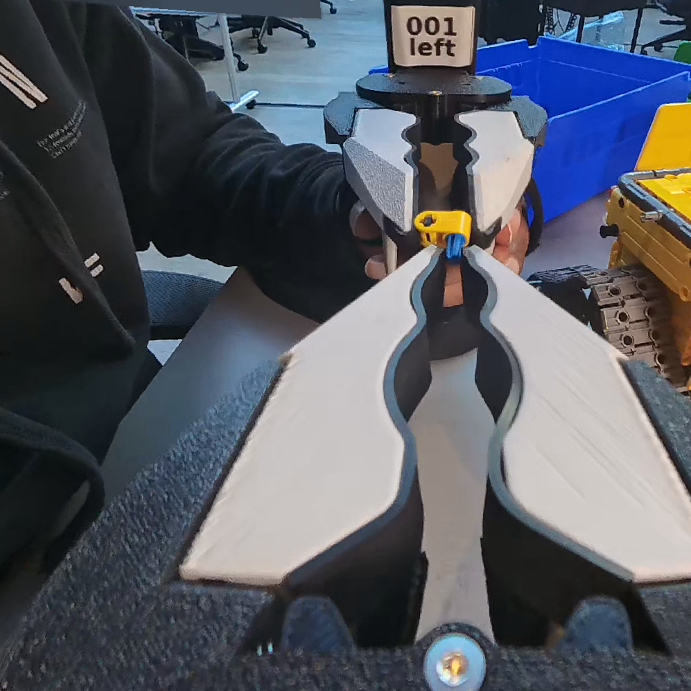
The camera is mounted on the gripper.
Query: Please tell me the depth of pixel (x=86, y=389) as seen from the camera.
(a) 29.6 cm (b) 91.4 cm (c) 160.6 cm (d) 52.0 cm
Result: (a)
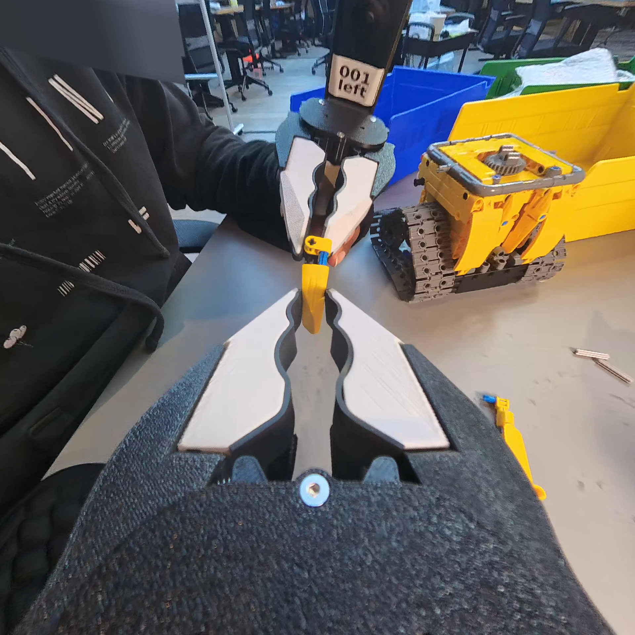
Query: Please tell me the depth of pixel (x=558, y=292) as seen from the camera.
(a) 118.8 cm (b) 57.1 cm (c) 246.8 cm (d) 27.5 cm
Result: (d)
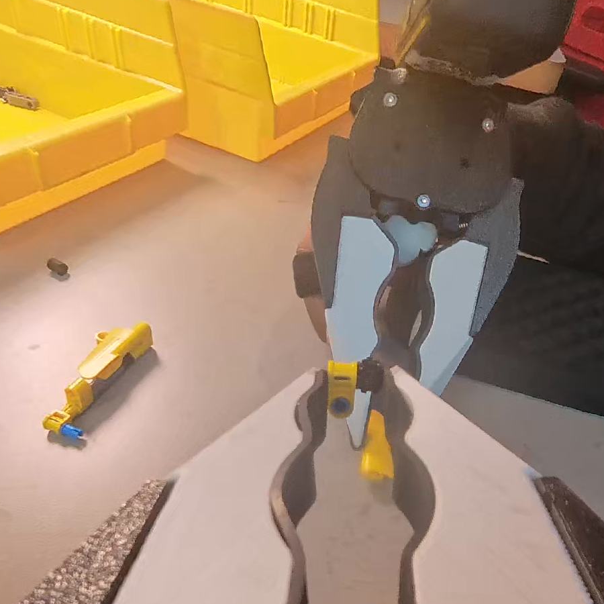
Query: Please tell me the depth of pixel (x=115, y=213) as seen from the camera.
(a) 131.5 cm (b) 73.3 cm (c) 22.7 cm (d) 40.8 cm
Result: (d)
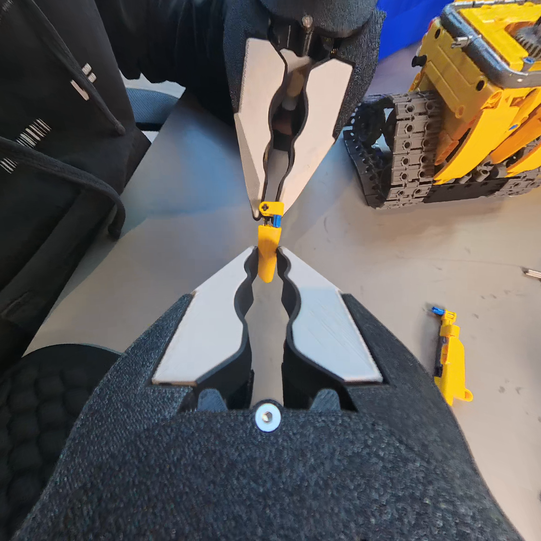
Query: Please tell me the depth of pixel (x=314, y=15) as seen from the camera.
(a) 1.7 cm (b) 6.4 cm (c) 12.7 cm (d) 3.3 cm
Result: (c)
